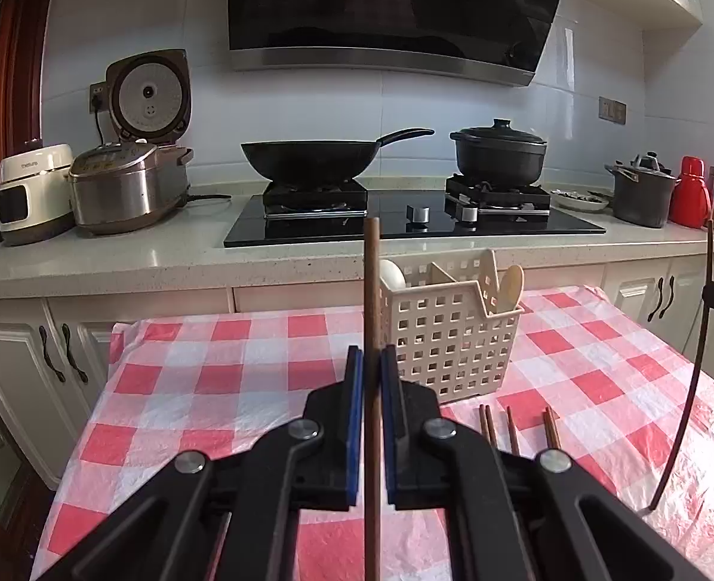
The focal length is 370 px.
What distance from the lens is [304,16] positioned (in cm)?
73.4

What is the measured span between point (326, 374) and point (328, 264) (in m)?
0.174

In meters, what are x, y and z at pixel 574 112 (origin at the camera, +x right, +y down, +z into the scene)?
(0.824, -0.667, 1.100)

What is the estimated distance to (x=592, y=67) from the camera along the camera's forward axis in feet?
3.378

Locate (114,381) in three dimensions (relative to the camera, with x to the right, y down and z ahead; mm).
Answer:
(-315, 122, 393)

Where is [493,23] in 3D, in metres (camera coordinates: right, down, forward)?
(0.378, -0.742, 0.781)

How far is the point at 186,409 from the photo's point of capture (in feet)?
1.201

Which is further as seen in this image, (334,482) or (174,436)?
(174,436)

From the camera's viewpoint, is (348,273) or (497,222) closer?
(348,273)

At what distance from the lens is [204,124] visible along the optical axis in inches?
37.17

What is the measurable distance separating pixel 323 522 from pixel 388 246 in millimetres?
429

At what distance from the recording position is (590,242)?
62.6 centimetres

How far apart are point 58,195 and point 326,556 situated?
936mm

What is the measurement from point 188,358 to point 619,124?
168.6 cm

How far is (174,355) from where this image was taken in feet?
1.495

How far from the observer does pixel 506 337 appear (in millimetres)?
366

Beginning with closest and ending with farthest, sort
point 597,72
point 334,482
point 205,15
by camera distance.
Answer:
point 334,482, point 205,15, point 597,72

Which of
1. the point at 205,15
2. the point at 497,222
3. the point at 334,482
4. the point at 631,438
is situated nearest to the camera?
the point at 334,482

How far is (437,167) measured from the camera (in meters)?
1.120

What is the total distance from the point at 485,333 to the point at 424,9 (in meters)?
0.871

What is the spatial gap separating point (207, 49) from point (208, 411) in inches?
39.31

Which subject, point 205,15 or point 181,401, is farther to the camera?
point 205,15

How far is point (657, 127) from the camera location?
1.081m
